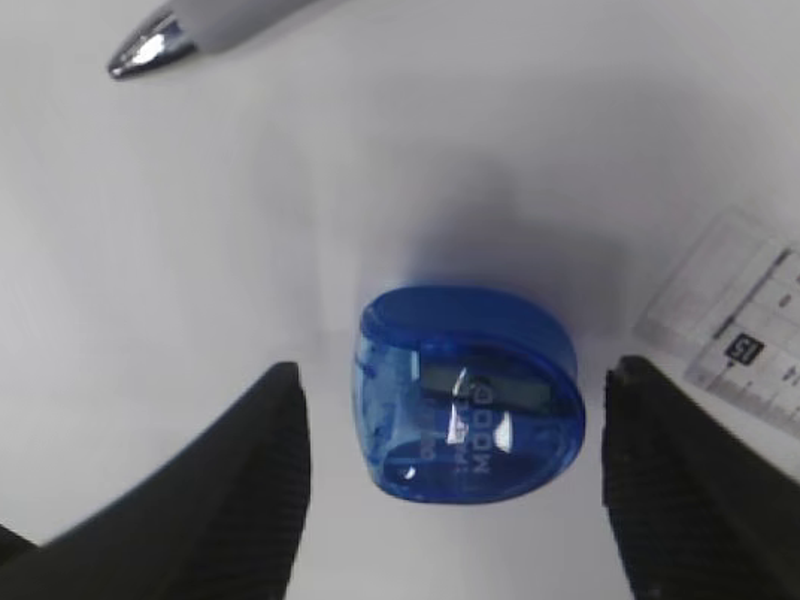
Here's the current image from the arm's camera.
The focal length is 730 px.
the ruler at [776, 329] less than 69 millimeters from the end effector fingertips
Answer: Yes.
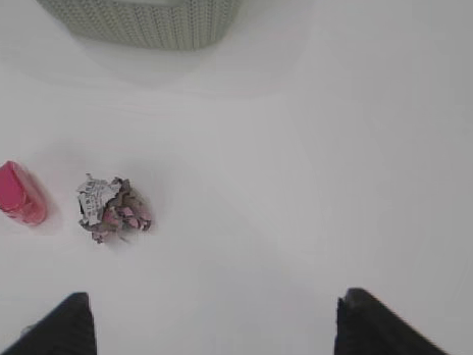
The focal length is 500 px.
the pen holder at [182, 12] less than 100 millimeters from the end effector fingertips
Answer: No.
